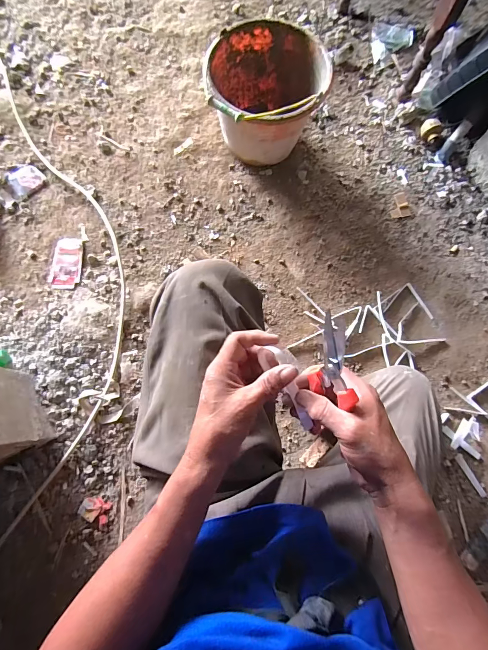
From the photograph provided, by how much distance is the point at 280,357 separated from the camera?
0.37 meters

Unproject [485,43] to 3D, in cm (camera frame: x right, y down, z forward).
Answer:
(49.0, -57.3, 70.7)

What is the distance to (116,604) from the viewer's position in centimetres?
30.3

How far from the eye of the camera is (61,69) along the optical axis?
96.6 centimetres

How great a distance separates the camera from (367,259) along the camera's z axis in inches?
33.81

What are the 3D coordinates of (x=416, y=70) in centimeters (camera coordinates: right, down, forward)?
(42.6, -63.1, 86.0)

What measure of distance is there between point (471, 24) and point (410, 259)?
2.497 ft

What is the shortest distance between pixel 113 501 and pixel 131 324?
0.36 metres

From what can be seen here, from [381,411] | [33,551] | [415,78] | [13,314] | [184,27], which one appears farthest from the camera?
[184,27]

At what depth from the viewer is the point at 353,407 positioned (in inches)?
13.76

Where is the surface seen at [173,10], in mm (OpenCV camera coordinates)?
(-204, -914, 1009)

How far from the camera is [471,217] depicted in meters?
0.88

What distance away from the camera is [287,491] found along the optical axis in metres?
0.44

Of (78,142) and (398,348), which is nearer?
(398,348)

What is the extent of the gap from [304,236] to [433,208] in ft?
1.10

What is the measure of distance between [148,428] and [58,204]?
0.69 metres

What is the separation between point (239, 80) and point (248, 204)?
0.29m

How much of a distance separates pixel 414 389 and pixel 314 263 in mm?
373

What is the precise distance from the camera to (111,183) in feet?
2.92

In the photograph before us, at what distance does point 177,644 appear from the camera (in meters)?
0.29

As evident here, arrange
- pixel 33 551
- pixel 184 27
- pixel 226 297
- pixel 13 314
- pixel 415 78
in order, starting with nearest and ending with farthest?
pixel 226 297, pixel 33 551, pixel 13 314, pixel 415 78, pixel 184 27

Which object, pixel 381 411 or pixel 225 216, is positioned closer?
pixel 381 411

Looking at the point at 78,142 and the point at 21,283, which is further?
the point at 78,142
